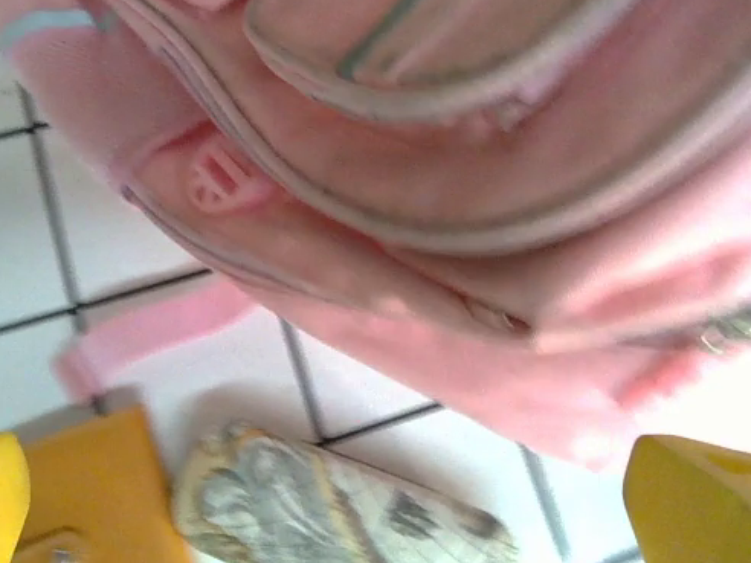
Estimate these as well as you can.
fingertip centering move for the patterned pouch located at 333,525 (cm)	right 0.6, then down 15.0
